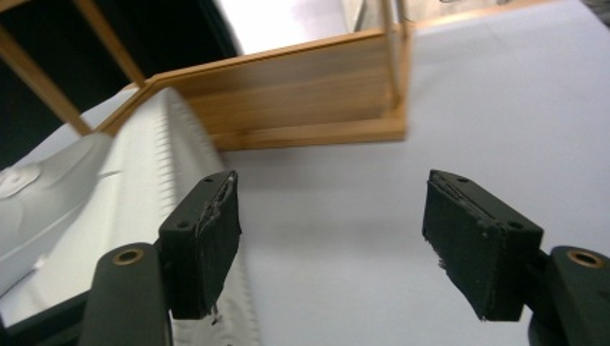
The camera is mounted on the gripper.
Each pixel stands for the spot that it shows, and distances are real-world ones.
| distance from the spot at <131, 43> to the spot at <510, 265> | 1.75 metres. |
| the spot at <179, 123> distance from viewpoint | 0.21 metres. |
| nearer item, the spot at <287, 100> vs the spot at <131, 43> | The spot at <287, 100>. |
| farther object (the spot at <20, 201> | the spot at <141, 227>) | The spot at <20, 201>. |
